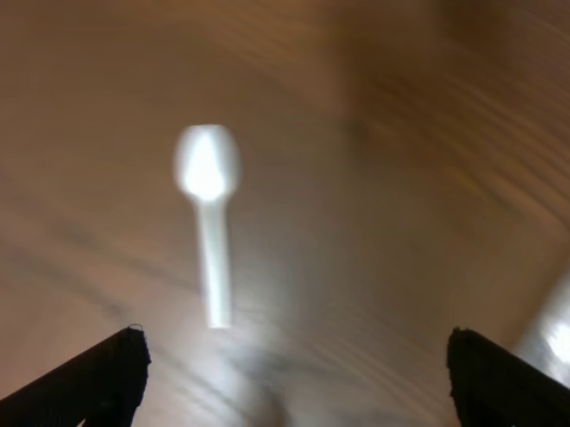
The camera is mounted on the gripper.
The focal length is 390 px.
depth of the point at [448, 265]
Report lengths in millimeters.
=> 305 millimeters
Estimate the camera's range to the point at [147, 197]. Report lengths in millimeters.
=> 325 millimeters
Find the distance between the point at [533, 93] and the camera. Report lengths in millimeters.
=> 292 millimeters
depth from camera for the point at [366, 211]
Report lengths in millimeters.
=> 309 millimeters
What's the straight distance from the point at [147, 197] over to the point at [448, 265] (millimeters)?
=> 252 millimeters
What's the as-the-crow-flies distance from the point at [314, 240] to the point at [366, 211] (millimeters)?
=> 48 millimeters
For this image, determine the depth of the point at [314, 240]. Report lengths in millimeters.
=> 314 millimeters
